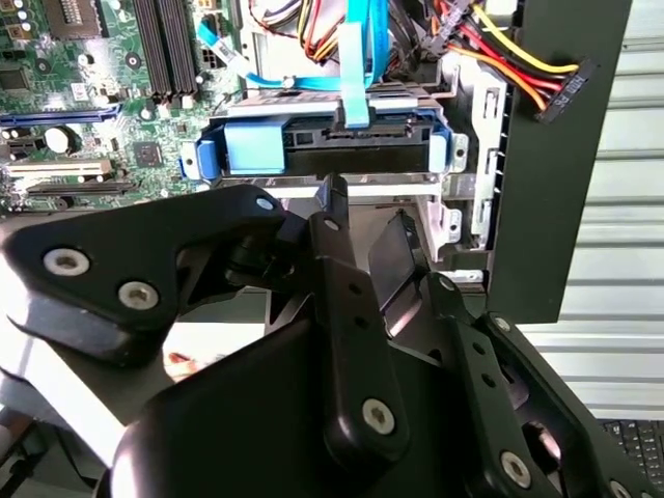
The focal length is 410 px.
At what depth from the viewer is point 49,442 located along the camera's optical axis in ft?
5.23

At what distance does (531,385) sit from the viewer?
101 millimetres

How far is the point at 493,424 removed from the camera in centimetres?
7.5

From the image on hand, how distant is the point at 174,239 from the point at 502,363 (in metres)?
0.09

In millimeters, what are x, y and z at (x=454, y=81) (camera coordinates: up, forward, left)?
(86, 212, -64)

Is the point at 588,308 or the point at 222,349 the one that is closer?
the point at 588,308

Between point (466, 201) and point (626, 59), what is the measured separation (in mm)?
216

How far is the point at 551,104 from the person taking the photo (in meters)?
0.14

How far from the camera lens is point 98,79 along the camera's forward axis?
0.32 meters

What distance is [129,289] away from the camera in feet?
0.23

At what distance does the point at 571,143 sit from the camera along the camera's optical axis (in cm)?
16.0

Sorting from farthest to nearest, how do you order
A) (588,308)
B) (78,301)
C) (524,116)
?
(588,308) > (524,116) > (78,301)

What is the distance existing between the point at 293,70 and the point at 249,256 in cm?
24.6

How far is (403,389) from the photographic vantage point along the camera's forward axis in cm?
8.3

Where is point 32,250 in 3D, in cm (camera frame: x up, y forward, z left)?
(-0.1, 6.6, 4.8)

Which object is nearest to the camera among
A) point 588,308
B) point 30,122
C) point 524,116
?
point 524,116

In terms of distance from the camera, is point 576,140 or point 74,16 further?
point 74,16

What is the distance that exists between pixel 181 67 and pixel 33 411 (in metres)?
0.29

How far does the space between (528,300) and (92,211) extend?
357mm

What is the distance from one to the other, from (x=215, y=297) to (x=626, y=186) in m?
0.36

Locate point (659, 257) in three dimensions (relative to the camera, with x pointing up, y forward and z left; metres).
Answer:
(-0.010, 0.363, -0.294)

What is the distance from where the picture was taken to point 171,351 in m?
0.46

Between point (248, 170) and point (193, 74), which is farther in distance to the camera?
point (193, 74)
